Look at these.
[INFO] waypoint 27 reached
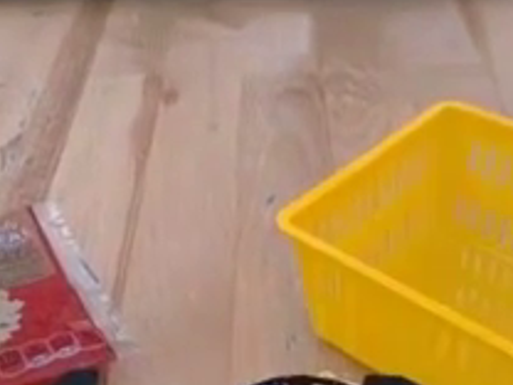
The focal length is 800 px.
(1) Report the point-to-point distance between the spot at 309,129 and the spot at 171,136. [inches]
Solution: 2.9 in
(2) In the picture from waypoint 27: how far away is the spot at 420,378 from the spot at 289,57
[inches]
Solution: 10.6 in
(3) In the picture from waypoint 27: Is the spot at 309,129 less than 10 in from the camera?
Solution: no
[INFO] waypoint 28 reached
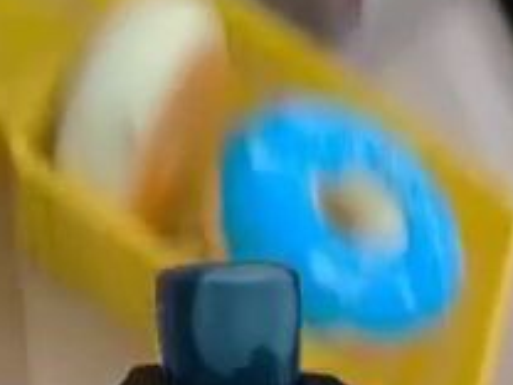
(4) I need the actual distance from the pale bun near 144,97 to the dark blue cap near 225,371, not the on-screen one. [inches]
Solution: 4.9 in
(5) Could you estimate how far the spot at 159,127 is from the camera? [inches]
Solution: 8.3 in
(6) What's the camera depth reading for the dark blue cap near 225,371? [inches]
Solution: 3.7 in
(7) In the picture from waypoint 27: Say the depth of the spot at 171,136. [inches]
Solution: 16.9 in
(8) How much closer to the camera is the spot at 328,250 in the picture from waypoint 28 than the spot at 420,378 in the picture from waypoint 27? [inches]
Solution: 2.0 in
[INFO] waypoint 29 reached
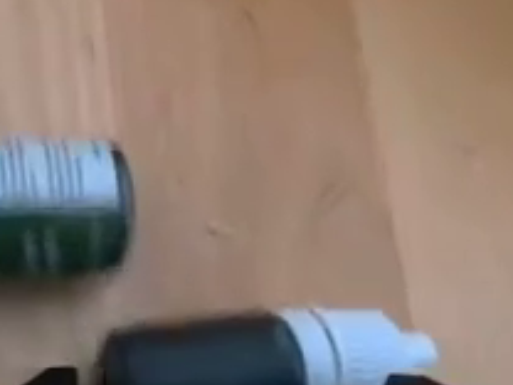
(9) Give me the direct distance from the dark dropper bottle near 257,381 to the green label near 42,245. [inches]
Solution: 1.2 in
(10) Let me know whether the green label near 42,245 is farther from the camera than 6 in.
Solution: no
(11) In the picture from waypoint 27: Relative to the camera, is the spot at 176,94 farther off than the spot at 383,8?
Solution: no
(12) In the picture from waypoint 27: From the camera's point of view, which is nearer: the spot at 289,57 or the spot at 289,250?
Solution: the spot at 289,250
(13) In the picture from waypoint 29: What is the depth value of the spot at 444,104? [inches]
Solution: 6.0 in
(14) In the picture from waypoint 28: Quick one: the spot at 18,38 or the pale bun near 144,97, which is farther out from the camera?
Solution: the spot at 18,38
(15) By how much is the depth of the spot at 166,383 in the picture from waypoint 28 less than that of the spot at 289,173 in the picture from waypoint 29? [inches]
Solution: 1.5 in
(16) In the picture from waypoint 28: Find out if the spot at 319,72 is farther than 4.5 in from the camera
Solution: yes
